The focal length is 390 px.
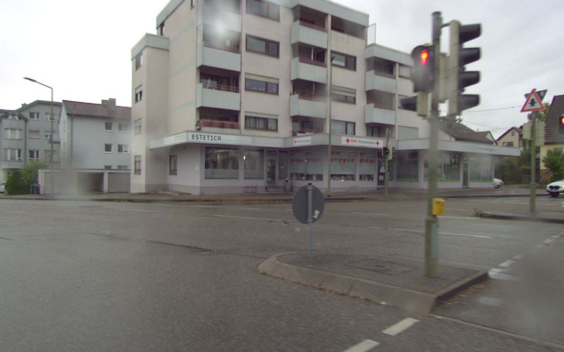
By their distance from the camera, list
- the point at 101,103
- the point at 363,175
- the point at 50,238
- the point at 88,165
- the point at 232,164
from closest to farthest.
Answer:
the point at 50,238
the point at 363,175
the point at 232,164
the point at 88,165
the point at 101,103

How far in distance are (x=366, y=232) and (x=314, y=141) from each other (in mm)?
15977

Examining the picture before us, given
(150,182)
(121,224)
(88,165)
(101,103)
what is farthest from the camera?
(101,103)

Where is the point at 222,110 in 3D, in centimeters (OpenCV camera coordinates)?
(-444, -475, 2899)

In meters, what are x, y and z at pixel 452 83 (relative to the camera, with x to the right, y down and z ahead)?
(2.07, -1.09, 4.62)

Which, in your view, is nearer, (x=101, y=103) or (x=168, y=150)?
(x=168, y=150)

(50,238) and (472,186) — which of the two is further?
(472,186)

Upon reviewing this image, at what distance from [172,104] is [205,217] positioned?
20149 mm

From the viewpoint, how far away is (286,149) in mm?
30212

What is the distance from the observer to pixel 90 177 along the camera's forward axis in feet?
145

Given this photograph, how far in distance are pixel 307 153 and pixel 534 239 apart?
2068 centimetres

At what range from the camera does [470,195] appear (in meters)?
24.1

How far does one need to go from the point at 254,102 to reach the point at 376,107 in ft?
42.3

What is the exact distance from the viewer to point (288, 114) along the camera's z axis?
30187 millimetres

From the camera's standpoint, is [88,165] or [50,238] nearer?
[50,238]

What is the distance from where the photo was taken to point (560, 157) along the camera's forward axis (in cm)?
3755

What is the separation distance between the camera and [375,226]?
10.5 meters

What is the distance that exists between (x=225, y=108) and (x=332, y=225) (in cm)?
1833

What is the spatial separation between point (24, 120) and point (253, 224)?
6017 centimetres

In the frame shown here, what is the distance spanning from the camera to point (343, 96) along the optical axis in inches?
1284

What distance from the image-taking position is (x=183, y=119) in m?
29.0

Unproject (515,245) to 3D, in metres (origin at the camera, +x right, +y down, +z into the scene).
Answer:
(4.56, 1.31, 7.47)

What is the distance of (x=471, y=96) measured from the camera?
4.36 m
